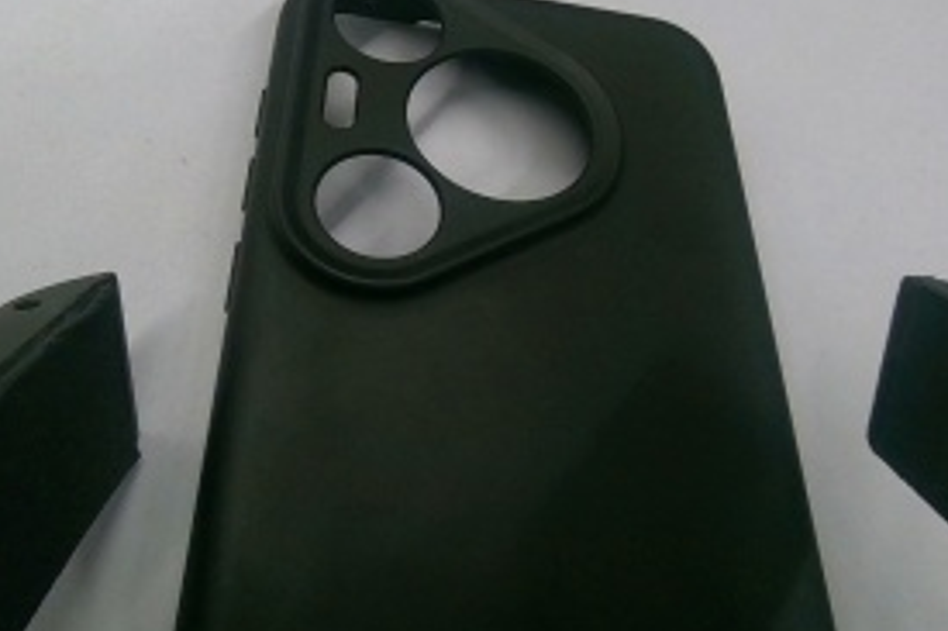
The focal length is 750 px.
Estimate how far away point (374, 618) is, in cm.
8.2
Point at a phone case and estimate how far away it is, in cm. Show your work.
Position in the image: (501, 394)
Edge pixels: (225, 329), (770, 329)
Size in pixels = 770 - 225 = 545 px
True size ≈ 7.6 cm
Distance = focal length · true size / size in pixels = 750 · 7.6 / 545 = 10.5 cm
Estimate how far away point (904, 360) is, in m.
0.087
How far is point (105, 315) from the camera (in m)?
0.078
